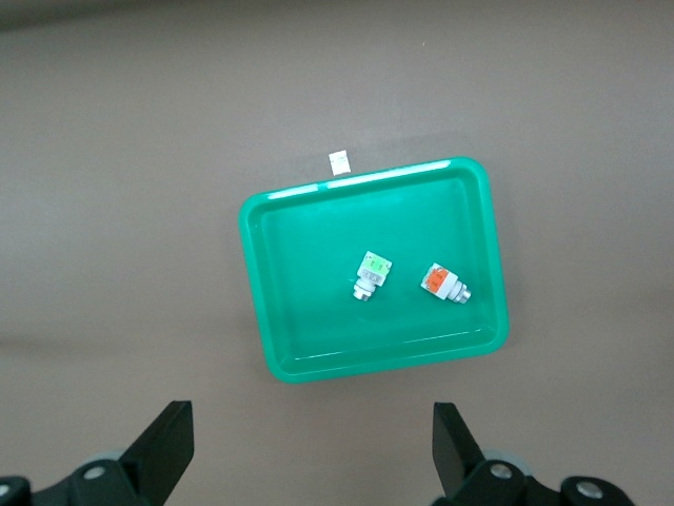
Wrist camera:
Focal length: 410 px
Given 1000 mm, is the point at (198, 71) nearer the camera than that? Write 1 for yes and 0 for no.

1

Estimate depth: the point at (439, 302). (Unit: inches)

22 in

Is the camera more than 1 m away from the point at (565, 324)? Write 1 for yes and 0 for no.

0

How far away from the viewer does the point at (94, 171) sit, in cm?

58 cm

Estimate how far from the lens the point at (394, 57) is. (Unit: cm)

54 cm

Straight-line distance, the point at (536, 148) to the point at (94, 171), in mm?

613 mm

